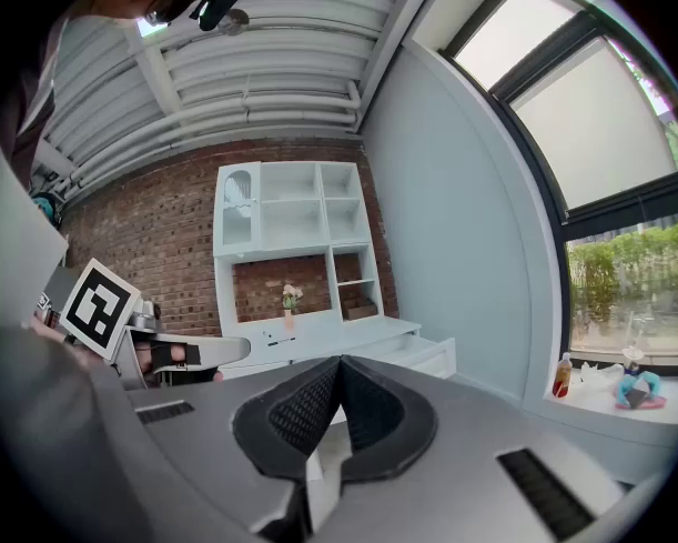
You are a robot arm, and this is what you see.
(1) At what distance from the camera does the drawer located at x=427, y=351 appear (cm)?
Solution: I'd say 49.0 cm.
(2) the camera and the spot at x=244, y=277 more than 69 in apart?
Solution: nope
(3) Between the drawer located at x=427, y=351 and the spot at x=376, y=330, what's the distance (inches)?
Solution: Approximately 12.5 in.
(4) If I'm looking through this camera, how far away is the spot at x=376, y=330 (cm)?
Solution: 78.6 cm.
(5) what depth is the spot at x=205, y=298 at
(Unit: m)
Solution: 1.093 m.
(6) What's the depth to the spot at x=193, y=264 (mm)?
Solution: Roughly 1097 mm from the viewpoint.
